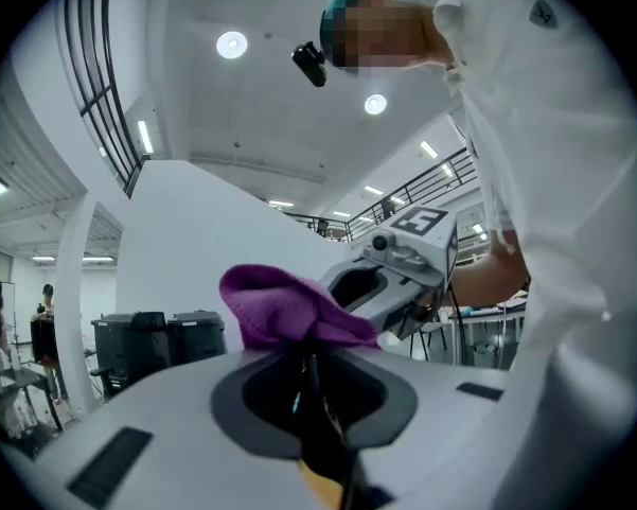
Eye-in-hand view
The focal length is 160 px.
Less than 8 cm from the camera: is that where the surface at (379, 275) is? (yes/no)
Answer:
No.
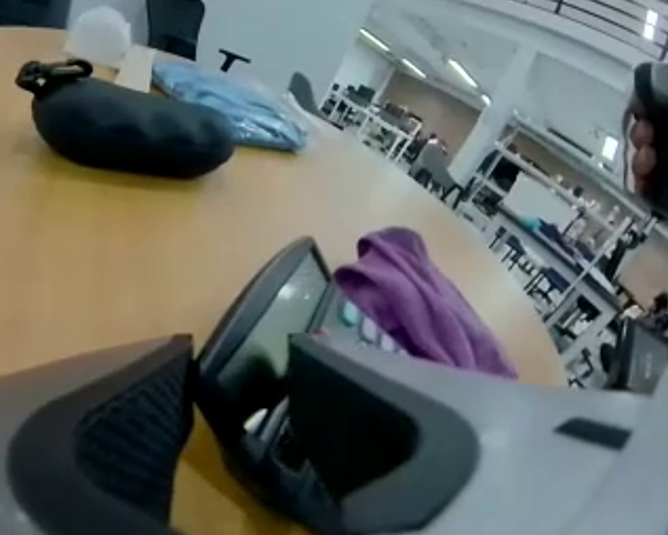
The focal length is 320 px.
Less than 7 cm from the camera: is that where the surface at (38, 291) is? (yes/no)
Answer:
No.
